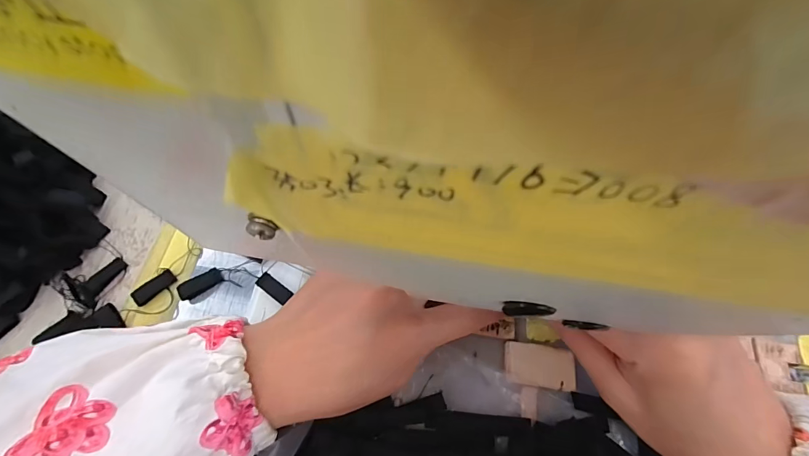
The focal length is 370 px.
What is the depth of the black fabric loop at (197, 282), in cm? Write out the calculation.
Edges: (178, 295), (222, 273)
Physical size ≈ 3.1 cm
Size in pixels = sqrt((222 - 178)^2 + (295 - 273)^2) = 49 px
Depth = focal length * physical size / size in pixels = 370 * 3.1 / 49 = 23.4 cm
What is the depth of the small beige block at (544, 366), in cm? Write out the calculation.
Edges: (504, 360), (575, 372)
Physical size ≈ 4.1 cm
Size in pixels = sqrt((575 - 504)^2 + (372 - 360)^2) = 72 px
Depth = focal length * physical size / size in pixels = 370 * 4.1 / 72 = 21.1 cm
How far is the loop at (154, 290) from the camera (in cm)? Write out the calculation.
Edges: (133, 301), (173, 273)
Physical size ≈ 3.1 cm
Size in pixels = sqrt((173 - 133)^2 + (301 - 273)^2) = 49 px
Depth = focal length * physical size / size in pixels = 370 * 3.1 / 49 = 23.4 cm
